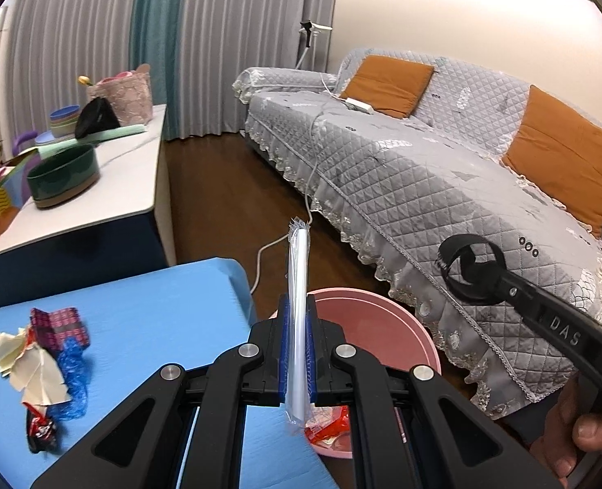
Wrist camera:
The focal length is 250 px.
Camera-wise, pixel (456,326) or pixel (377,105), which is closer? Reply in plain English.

Between pixel (456,326) and pixel (377,105), the one more in the foreground is pixel (456,326).

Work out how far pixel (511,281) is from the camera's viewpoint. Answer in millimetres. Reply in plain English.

From the lens, pixel (511,281) is about 119 millimetres away.

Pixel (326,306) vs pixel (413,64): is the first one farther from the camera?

no

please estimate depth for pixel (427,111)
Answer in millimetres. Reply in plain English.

From the lens, pixel (427,111) is about 1037 millimetres away.

